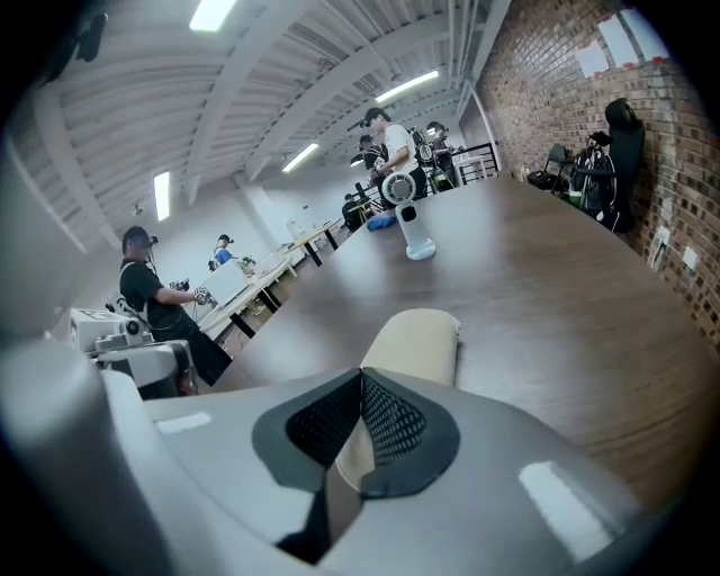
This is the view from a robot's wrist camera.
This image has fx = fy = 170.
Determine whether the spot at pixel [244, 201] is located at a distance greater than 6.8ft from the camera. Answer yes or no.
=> Yes
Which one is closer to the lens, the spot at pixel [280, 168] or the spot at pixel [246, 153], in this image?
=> spot at pixel [246, 153]
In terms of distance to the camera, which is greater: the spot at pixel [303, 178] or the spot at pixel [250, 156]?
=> spot at pixel [303, 178]
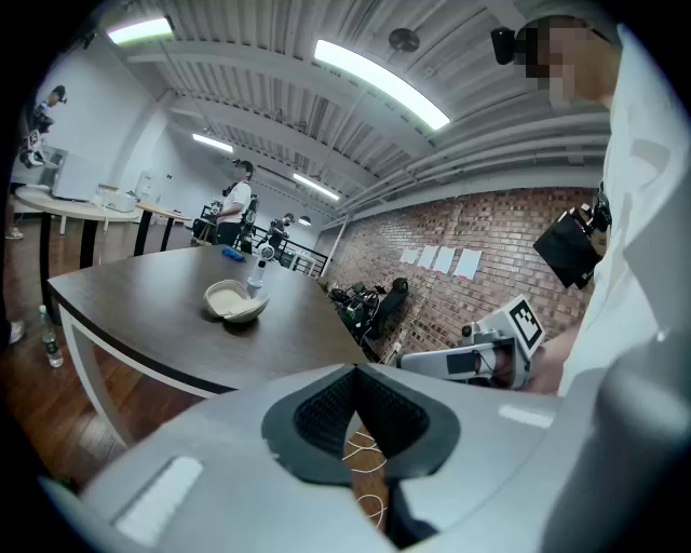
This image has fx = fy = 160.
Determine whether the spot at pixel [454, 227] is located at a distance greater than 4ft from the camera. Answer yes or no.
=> Yes
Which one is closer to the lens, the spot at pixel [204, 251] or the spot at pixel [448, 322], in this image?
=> spot at pixel [204, 251]
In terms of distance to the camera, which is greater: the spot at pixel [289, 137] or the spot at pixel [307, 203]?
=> spot at pixel [307, 203]
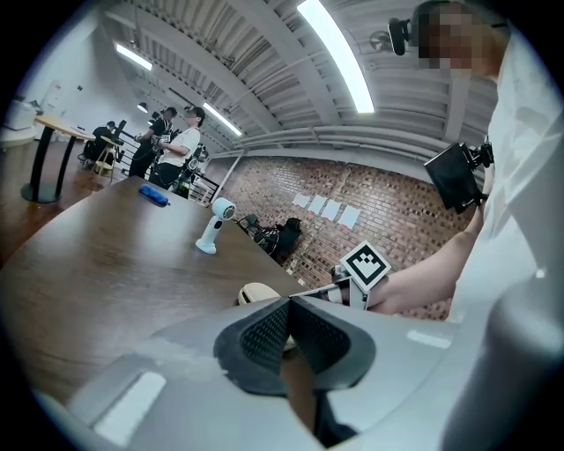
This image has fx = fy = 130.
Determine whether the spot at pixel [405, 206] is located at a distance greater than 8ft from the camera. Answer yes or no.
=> No
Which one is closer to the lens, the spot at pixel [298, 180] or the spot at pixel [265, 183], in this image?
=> spot at pixel [298, 180]
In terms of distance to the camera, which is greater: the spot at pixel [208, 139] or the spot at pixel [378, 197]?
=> spot at pixel [208, 139]
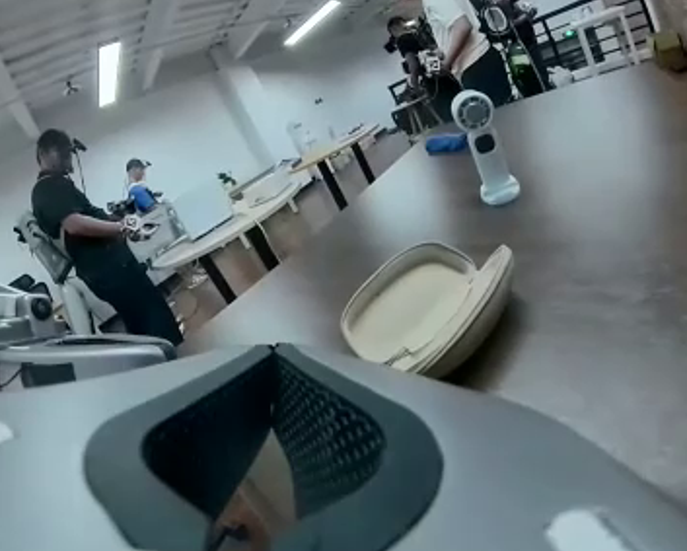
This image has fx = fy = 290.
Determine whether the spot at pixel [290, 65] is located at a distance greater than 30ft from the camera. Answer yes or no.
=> No
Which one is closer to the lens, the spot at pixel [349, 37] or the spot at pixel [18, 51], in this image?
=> spot at pixel [18, 51]
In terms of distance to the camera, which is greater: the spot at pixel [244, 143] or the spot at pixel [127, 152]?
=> spot at pixel [244, 143]
